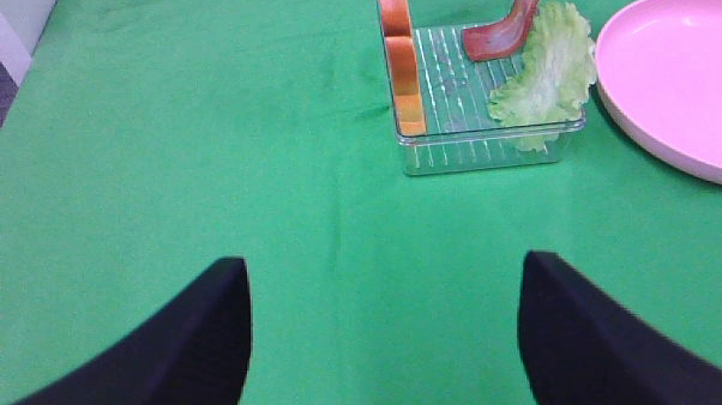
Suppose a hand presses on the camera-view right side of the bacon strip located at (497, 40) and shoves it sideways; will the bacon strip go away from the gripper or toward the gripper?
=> toward the gripper
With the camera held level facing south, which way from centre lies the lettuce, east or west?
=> west
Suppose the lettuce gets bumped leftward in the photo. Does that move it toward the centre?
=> yes
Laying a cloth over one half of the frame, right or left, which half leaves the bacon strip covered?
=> right
